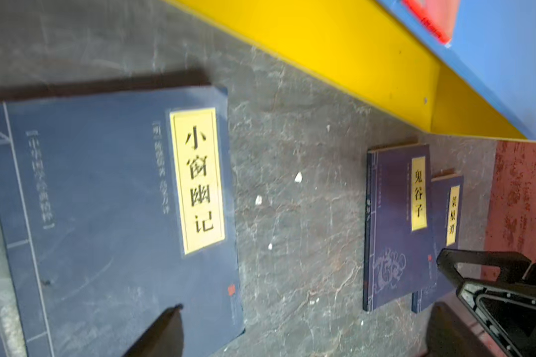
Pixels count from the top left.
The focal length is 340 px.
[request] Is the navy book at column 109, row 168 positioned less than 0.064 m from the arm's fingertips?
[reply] no
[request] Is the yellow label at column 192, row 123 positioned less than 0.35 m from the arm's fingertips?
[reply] yes
